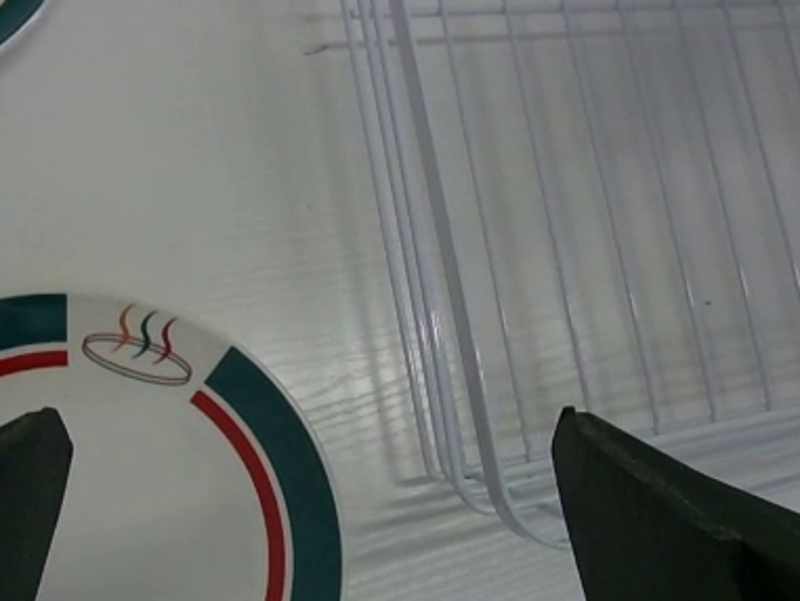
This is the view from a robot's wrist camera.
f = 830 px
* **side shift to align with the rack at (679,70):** right by 18 cm
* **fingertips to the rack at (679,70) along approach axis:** 28 cm
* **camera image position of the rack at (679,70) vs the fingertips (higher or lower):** higher
